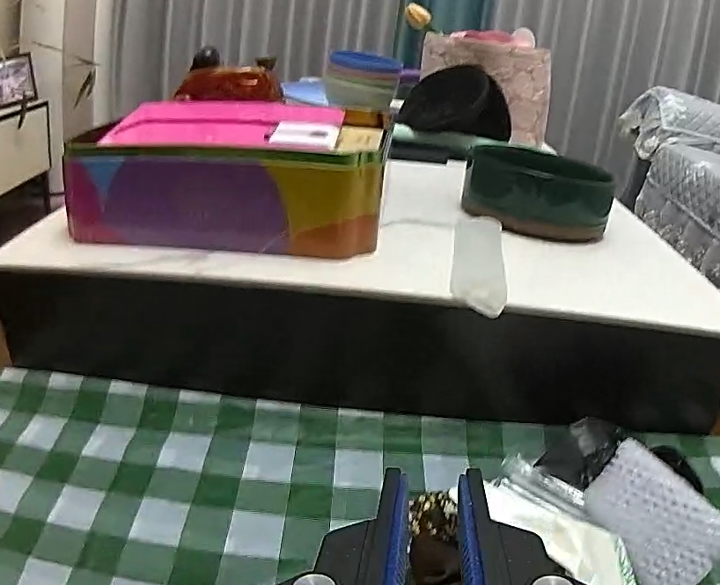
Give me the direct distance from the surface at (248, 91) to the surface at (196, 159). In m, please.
0.161m
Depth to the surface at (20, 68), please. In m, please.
1.422m
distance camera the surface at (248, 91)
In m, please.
0.474m
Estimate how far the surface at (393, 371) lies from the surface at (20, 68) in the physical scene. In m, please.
1.767m
